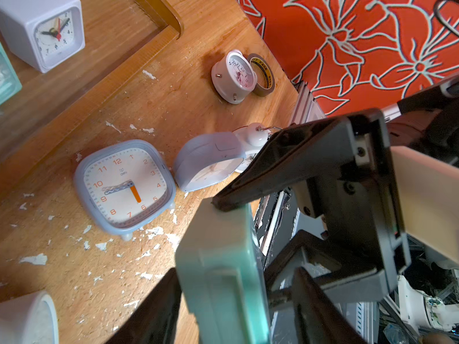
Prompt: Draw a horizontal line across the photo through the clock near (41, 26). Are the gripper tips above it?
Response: No.

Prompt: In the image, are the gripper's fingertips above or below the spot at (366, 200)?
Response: In the image, the gripper's fingertips are below the spot at (366, 200).

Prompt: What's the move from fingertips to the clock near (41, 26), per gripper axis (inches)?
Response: I'd say 7 inches to the left, 4 inches up and 6 inches forward.

